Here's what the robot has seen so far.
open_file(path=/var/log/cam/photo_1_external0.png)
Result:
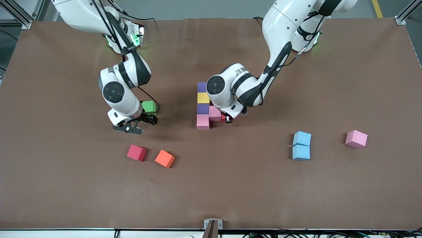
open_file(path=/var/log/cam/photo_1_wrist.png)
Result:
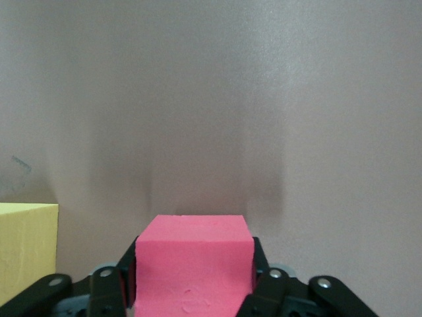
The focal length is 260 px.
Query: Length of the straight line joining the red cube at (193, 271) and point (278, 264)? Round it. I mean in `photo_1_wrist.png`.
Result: About 8 cm
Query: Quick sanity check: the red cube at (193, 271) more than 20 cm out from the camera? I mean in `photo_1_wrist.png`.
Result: No
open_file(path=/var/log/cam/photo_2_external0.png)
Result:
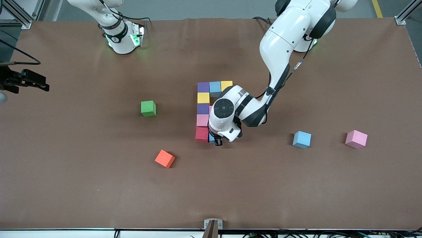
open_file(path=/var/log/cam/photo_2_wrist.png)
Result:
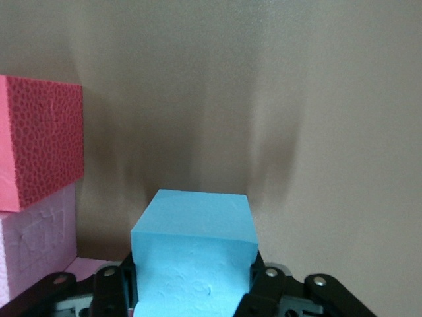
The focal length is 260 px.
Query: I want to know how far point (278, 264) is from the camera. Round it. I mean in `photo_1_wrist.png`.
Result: About 18 cm
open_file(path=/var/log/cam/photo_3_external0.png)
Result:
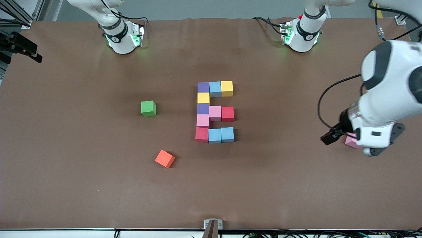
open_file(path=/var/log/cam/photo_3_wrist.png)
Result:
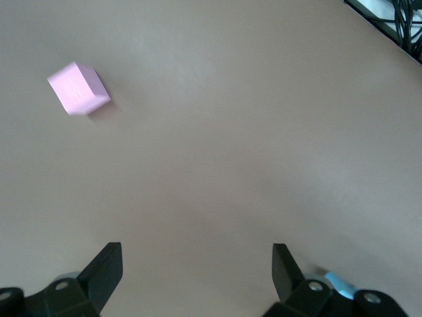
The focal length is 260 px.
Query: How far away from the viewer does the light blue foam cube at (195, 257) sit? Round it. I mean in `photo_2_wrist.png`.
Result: About 12 cm
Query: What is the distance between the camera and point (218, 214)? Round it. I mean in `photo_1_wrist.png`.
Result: About 19 cm
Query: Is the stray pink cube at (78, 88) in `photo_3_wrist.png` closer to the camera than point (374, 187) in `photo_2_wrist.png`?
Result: No
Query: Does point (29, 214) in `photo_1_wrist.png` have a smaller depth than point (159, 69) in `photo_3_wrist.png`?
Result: Yes
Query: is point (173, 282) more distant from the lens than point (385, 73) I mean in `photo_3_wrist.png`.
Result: Yes
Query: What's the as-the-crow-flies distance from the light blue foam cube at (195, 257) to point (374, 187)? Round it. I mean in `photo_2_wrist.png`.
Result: About 13 cm
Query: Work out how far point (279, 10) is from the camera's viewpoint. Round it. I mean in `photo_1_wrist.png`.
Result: About 19 cm
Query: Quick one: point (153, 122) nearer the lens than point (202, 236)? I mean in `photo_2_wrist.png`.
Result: No
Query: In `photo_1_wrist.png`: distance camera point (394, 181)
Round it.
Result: About 18 cm
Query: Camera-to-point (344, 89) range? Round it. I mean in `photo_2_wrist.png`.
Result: About 15 cm
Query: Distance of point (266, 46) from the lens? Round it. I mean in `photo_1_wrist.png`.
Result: About 19 cm
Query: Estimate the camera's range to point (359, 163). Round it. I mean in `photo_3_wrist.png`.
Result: About 48 cm
